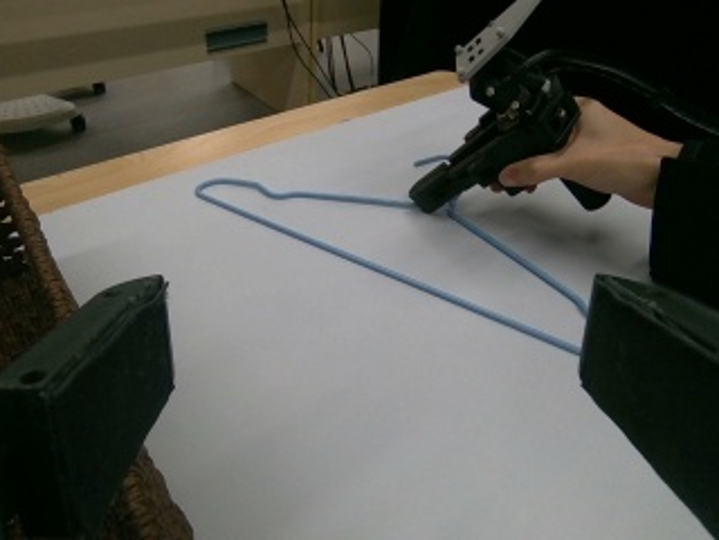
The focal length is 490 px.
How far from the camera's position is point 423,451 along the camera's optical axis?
0.857 ft

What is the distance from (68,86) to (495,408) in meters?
1.388

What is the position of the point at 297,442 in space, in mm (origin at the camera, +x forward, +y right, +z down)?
(258, -33, 92)

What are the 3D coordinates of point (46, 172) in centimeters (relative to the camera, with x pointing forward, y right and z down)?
(145.2, -98.0, -30.6)

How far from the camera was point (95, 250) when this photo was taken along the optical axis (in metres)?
0.355

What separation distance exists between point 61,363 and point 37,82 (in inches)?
56.99

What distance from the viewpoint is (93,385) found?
6.6cm

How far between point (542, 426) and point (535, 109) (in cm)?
20.7

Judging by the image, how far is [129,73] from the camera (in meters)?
1.318

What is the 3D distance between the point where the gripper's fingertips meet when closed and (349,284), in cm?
23.8

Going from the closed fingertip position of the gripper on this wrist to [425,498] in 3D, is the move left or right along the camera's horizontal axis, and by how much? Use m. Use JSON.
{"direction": "right", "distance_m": 0.031}

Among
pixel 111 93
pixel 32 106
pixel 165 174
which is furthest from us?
pixel 111 93

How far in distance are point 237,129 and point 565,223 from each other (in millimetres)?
363

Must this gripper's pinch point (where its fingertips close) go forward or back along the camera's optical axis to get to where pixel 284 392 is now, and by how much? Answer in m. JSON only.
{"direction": "forward", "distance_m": 0.166}

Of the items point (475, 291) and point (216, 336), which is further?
point (475, 291)

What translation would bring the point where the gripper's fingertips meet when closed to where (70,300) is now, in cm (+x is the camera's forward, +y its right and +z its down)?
(4.9, -10.2, 0.3)

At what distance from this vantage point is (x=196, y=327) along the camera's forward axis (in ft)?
1.015

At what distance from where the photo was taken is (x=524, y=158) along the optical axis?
36.6 cm

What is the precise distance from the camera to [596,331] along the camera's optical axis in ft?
0.306

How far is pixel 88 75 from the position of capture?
125.0 cm

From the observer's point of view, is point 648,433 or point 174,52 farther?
point 174,52

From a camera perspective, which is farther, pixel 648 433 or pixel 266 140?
pixel 266 140

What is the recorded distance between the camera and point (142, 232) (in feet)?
1.230

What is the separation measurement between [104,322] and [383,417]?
0.219 metres

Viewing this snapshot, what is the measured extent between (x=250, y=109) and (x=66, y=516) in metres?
1.980

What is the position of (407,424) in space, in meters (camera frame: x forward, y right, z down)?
(0.272, 0.026, 0.085)

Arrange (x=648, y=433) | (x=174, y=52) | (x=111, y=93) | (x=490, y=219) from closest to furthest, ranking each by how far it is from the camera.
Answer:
(x=648, y=433) → (x=490, y=219) → (x=174, y=52) → (x=111, y=93)
